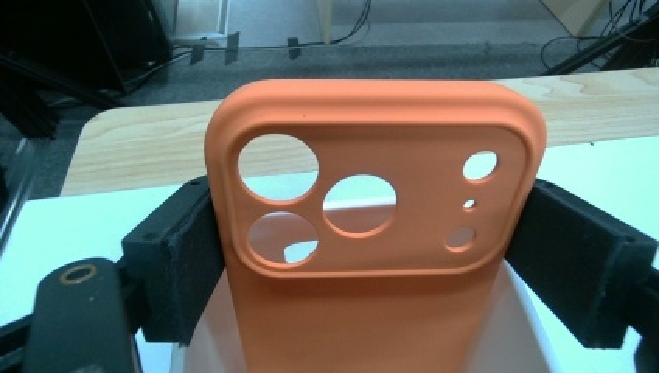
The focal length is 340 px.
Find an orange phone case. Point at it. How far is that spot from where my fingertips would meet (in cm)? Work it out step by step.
Where the fingertips would meet: pixel (359, 192), depth ≈ 11.2 cm
Orange phone case: pixel (372, 306), depth ≈ 8.4 cm
Forward = object depth - fingertip depth = 8.4 - 11.2 = -2.8 cm
Right of the fingertips ≈ 0.1 cm
Down from the fingertips ≈ 2.8 cm
Distance = √(forward² + right² + down²) = √((-2.8)² + 0.1² + 2.8²) = 4.0 cm
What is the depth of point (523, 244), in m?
0.079
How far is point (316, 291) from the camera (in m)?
0.081
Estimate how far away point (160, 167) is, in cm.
25.2
